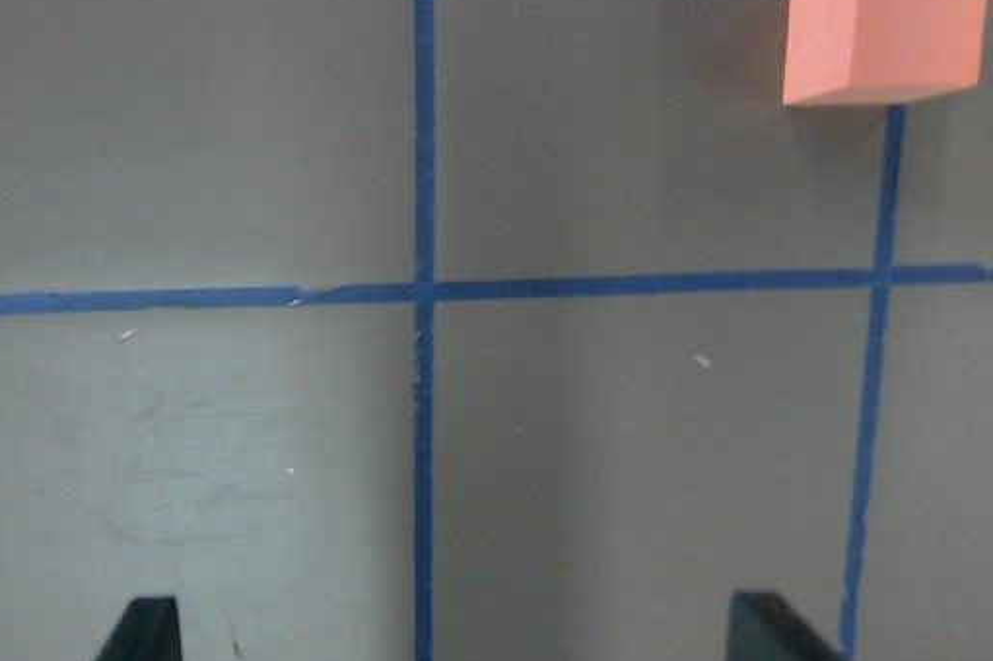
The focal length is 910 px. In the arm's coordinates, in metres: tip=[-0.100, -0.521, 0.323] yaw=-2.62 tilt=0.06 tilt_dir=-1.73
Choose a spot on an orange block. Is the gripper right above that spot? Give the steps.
Orange block: at (887, 16)
Spot straight below the gripper: (400, 364)
Offset right in the picture ≈ 0.214 m
Offset up in the picture ≈ 0.157 m
Picture right, in the arm's axes = (cos(yaw), sin(yaw)) = (cos(-2.62), sin(-2.62)) = (-0.867, -0.498)
Picture up, in the arm's axes = (-sin(yaw), cos(yaw)) = (0.498, -0.867)
Move = offset right × picture right + offset up × picture up = 0.214 × (-0.867, -0.498) + 0.157 × (0.498, -0.867) = (-0.107, -0.243) m
Target = tip + move = (-0.100, -0.521) + (-0.107, -0.243) = (-0.207, -0.764) m
Distance to move = √((-0.107)² + (-0.243)²) = 0.266 m
Lined up (within 0.02 m)? 0.266 ≥ 0.02, so no
